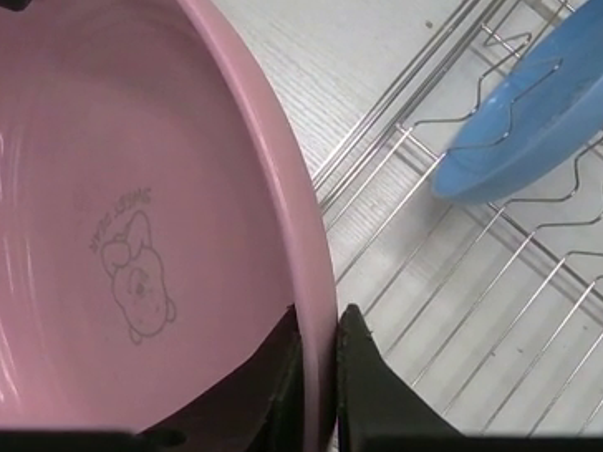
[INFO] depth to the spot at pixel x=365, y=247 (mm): 492
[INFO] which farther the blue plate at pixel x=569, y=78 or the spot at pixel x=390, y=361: spot at pixel x=390, y=361
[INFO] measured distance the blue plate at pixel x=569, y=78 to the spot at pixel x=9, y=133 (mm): 326
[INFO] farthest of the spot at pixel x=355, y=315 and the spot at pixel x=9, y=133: spot at pixel x=9, y=133
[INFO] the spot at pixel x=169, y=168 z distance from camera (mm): 194
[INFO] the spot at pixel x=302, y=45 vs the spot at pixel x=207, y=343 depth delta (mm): 324
